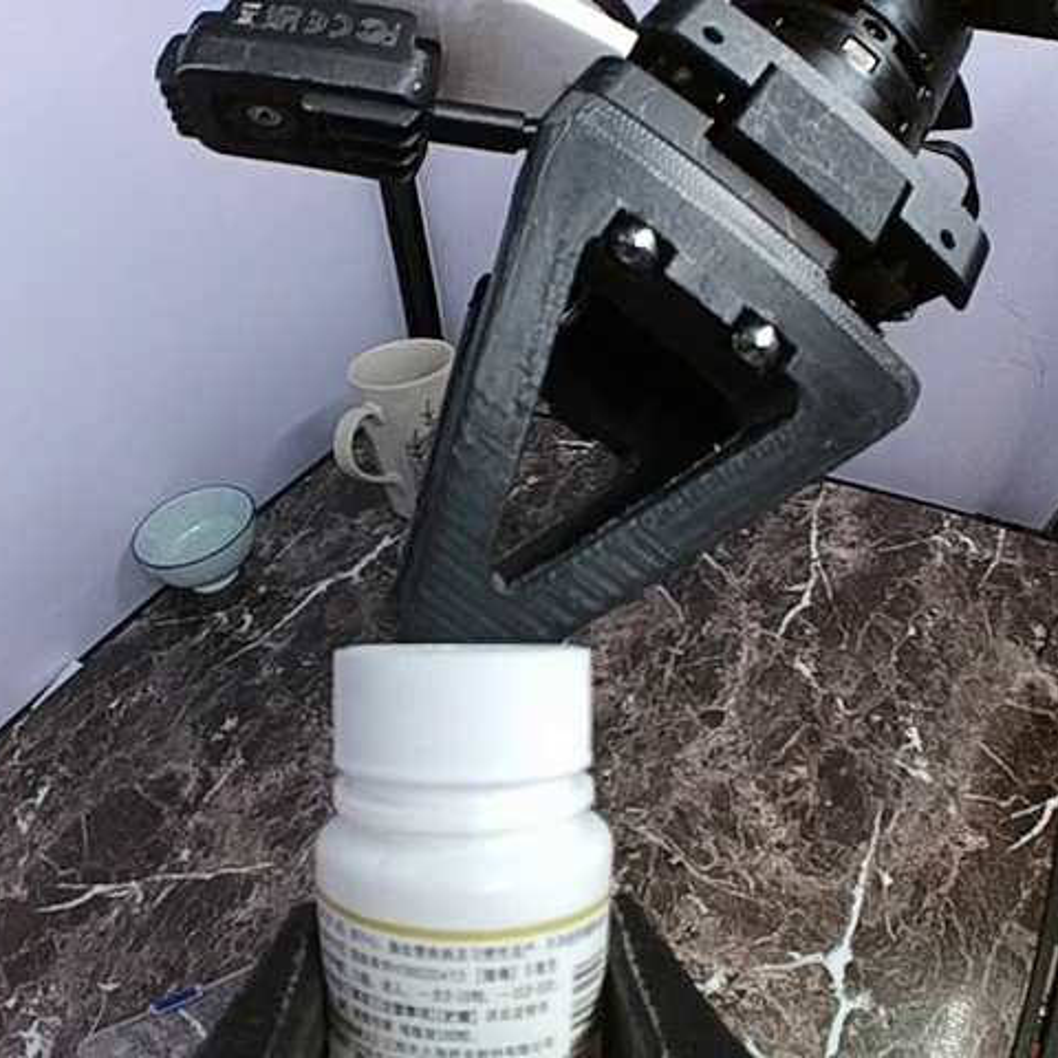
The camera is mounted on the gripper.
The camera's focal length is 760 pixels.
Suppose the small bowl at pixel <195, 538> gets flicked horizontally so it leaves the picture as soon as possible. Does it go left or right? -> left
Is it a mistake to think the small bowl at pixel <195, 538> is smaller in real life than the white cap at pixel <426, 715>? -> yes
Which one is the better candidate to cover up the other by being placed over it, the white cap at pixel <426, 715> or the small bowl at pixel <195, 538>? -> the small bowl
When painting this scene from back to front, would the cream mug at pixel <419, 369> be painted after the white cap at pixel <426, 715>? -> no
